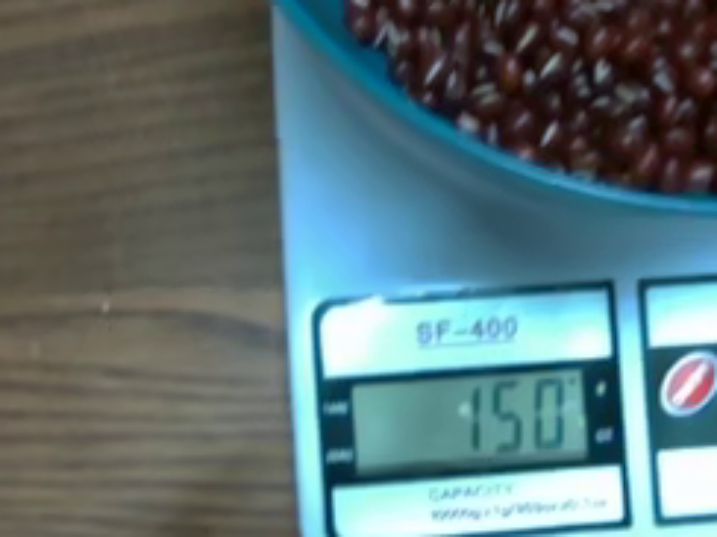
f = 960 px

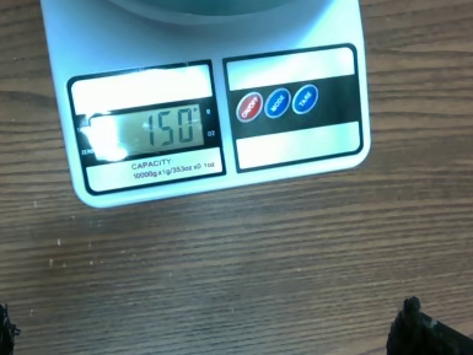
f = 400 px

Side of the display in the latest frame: left.
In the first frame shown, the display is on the right.
